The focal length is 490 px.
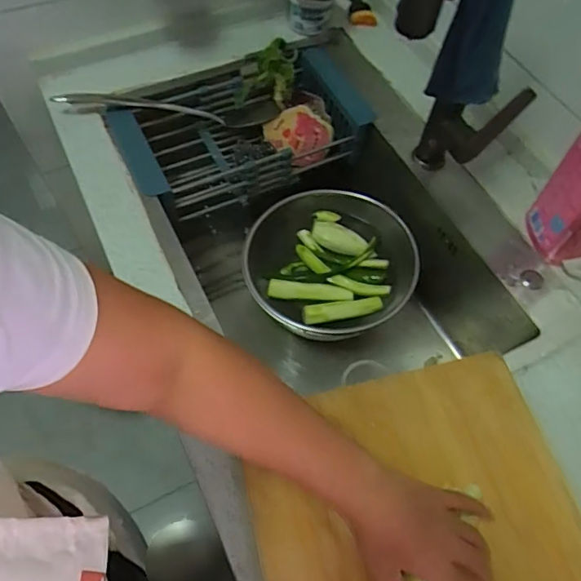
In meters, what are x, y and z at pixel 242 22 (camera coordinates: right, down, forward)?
(-0.084, -0.473, 0.873)

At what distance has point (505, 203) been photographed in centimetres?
73.6

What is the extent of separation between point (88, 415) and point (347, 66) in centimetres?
97.0

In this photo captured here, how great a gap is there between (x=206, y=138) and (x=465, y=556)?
710 millimetres

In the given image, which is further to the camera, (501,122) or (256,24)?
(256,24)

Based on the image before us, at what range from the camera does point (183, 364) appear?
0.325 meters

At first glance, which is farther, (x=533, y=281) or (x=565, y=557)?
(x=533, y=281)

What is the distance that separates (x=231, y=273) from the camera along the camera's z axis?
0.983 meters

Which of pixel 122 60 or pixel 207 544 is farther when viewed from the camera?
pixel 207 544

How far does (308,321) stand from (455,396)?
24.2 cm

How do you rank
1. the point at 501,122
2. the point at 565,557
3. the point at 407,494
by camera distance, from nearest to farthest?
the point at 407,494
the point at 565,557
the point at 501,122

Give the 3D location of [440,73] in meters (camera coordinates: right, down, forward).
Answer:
(0.155, -0.225, 0.511)

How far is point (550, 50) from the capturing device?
0.711m

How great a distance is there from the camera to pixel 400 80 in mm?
816

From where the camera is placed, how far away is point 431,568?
401mm

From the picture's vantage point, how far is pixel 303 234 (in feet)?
2.615

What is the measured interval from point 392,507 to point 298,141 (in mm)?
588

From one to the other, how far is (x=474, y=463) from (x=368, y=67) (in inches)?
25.02

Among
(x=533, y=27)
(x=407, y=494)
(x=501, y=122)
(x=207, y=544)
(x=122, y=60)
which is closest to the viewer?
(x=407, y=494)

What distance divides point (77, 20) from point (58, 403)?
84.1 centimetres

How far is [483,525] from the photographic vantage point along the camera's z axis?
1.605 ft

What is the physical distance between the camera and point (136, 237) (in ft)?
2.151

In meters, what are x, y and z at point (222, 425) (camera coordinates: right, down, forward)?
(-0.050, 0.098, 0.360)
